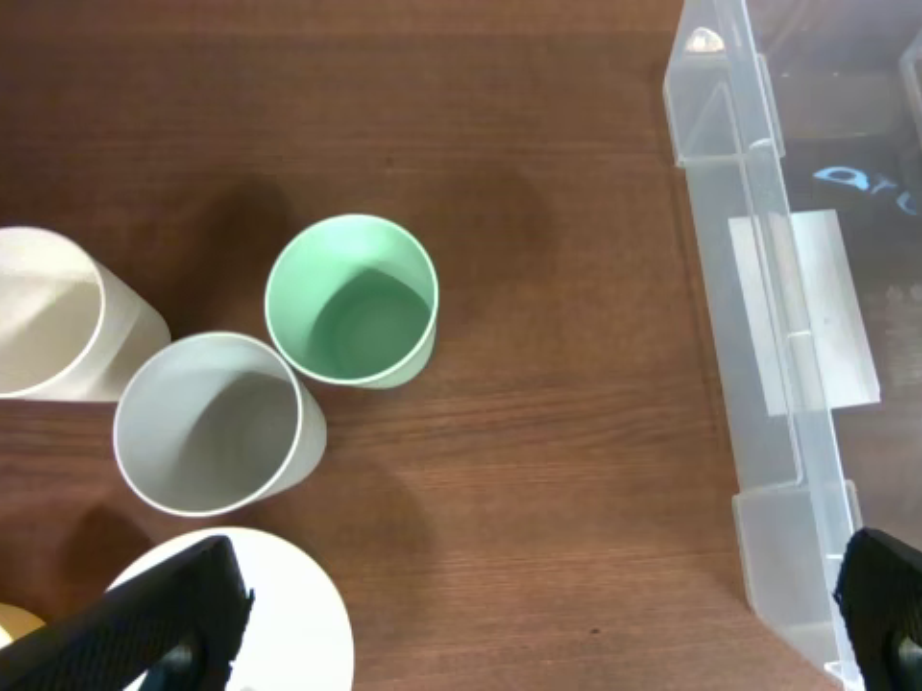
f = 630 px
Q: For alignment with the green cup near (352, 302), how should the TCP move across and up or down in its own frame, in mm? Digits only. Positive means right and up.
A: -112, -60
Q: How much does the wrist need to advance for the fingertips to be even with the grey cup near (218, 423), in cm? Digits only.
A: 20.5
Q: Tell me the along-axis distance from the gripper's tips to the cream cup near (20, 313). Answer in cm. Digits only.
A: 20.7
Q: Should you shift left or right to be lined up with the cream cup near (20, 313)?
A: left
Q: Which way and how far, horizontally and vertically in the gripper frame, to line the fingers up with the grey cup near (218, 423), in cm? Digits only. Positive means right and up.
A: -17.5, -10.7
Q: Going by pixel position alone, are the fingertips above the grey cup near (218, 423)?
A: no
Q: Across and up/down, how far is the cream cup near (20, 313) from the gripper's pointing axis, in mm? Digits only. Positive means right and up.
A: -260, -46
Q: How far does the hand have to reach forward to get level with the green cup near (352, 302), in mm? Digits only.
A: 257
